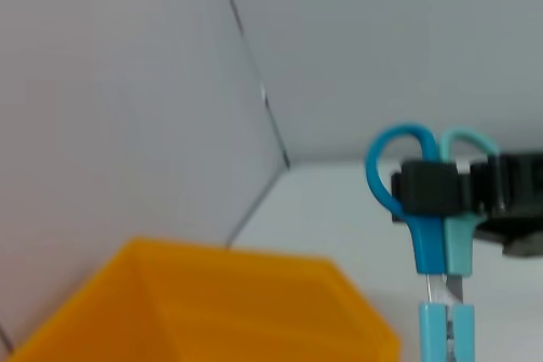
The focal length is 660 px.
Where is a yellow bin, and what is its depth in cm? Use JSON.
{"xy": [175, 317], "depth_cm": 52.2}
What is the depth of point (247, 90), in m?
0.78
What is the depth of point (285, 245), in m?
0.69
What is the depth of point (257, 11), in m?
0.74
